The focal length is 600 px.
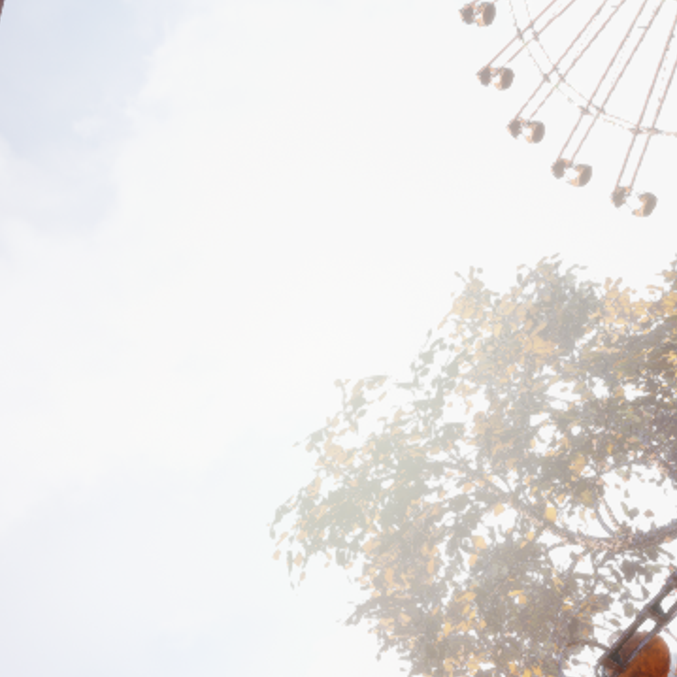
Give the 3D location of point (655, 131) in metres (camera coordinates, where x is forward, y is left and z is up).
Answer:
(44.83, -22.20, 14.44)

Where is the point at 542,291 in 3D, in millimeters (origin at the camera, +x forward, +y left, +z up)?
(51064, -16601, 3660)

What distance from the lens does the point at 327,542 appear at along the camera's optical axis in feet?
122

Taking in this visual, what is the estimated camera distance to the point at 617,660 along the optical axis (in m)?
4.65

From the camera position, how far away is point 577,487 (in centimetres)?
3640

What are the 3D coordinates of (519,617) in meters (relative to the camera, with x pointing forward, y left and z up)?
(53.84, -16.01, -25.09)

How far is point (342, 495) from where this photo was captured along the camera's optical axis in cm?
3633

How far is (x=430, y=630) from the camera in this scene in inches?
1399

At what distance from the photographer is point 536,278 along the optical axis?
4919cm

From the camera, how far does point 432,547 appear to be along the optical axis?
3791 cm

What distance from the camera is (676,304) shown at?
2565 inches

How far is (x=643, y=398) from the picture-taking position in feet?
133
